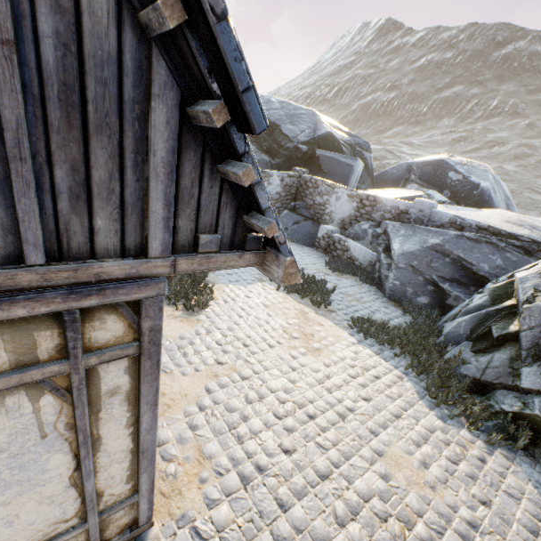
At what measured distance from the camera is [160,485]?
3368 millimetres

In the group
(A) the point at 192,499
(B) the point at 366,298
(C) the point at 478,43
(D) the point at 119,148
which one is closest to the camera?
(D) the point at 119,148

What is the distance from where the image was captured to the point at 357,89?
266 feet

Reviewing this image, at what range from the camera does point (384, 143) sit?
52.4 meters

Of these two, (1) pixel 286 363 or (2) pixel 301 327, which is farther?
(2) pixel 301 327

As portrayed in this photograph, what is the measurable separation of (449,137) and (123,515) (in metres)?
71.6

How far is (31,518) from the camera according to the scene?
6.75ft

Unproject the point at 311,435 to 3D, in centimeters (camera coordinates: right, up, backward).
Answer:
(64, -258, -441)

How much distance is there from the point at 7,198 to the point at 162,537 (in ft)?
11.7

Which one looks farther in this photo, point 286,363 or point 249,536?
point 286,363

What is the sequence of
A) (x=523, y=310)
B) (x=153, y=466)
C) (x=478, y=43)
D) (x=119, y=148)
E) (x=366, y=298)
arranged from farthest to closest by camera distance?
1. (x=478, y=43)
2. (x=366, y=298)
3. (x=523, y=310)
4. (x=153, y=466)
5. (x=119, y=148)

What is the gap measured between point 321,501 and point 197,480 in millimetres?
1602

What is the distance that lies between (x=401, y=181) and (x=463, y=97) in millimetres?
68670

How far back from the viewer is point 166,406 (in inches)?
172

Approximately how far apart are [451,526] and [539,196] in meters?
44.0

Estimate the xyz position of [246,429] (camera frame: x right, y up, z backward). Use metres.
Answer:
(-0.36, -2.42, -4.28)

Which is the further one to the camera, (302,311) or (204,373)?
(302,311)

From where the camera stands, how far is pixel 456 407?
5325 mm

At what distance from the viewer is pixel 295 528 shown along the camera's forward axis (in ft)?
10.7

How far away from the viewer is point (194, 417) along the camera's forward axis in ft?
14.0

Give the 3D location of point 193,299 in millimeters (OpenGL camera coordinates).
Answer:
(-2013, -763, -7367)

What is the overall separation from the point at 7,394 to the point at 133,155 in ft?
5.08

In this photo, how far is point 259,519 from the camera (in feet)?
10.7
